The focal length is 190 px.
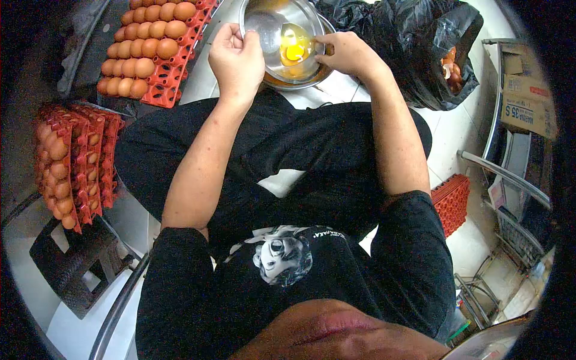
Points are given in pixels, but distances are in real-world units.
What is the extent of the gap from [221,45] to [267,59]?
16.7 centimetres

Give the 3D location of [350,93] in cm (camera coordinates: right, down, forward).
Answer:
(24.0, -30.8, 56.1)

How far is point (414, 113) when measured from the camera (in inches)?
13.08

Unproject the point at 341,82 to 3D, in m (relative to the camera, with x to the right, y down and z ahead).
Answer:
(0.240, -0.390, 0.628)

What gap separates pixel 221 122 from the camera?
0.245m

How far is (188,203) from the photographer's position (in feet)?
0.899

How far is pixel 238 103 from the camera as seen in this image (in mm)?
240

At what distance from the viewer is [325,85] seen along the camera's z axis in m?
0.595

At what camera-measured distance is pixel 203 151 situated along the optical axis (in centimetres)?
25.7

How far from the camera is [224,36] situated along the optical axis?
0.194 meters

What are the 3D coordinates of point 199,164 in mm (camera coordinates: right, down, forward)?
(-124, -26, 262)

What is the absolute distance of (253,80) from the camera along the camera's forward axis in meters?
0.232

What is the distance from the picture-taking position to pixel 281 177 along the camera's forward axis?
0.611m
